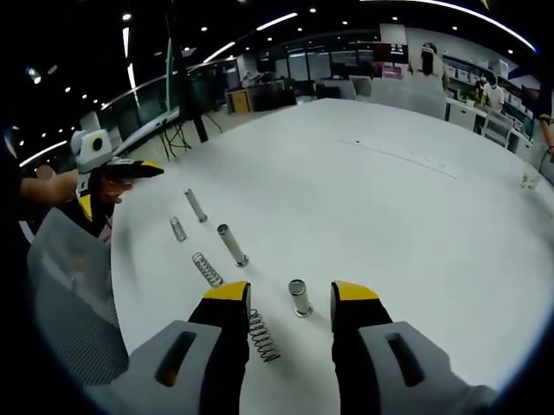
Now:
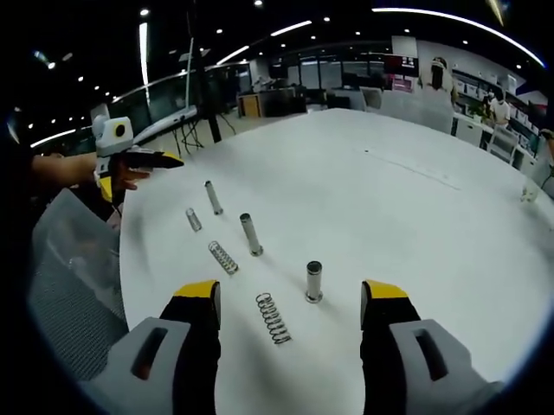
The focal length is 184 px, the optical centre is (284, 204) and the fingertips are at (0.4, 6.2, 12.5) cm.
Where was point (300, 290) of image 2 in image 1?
[289, 304]
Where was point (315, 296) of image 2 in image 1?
[304, 311]
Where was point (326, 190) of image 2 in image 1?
[315, 188]
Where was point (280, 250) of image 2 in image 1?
[264, 259]
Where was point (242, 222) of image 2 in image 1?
[221, 234]
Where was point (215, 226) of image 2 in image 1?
[200, 236]
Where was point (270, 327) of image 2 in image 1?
[258, 344]
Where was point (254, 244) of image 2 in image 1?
[237, 255]
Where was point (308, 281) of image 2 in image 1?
[294, 299]
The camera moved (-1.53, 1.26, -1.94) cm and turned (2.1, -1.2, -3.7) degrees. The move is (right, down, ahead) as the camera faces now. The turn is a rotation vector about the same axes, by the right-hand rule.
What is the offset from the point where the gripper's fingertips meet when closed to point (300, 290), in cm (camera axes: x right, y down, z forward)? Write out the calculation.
Match in image 1: (289, 304)
Lens distortion: too large to triangulate
Depth by eye ≈ 17.2 cm
Right of the camera ≈ 1.7 cm
Down from the camera ≈ 8.8 cm
Offset = (right, down, depth) - fingertips = (1.7, 8.8, 17.2) - (0.4, 6.2, 12.5) = (1.3, 2.6, 4.7) cm
Between the fingers? no
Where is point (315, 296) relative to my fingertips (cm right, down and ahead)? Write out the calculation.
Match in image 1: (304, 311)
Lens distortion: too large to triangulate
Depth by eye ≈ 15.6 cm
Right of the camera ≈ 2.9 cm
Down from the camera ≈ 8.7 cm
Offset = (right, down, depth) - fingertips = (2.9, 8.7, 15.6) - (0.4, 6.2, 12.5) = (2.5, 2.5, 3.1) cm
Between the fingers? no
